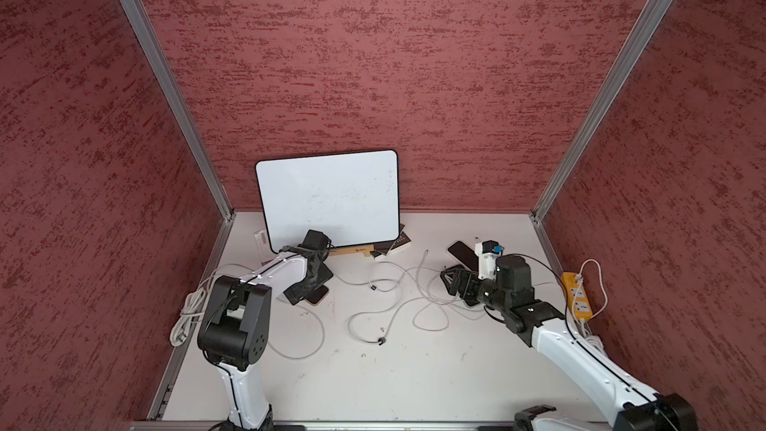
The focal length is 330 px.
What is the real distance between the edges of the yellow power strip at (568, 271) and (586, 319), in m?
0.16
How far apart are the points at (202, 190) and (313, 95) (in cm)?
50.7
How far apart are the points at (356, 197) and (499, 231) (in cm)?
55.9
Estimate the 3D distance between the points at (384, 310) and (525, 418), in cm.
43.7
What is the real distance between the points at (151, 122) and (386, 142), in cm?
64.7
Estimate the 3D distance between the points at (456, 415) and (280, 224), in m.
0.71
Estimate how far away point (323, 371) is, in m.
0.87
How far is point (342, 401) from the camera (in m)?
0.82
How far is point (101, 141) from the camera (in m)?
0.68
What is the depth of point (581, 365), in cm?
49.6
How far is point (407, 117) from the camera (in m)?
0.97
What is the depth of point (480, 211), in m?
1.25
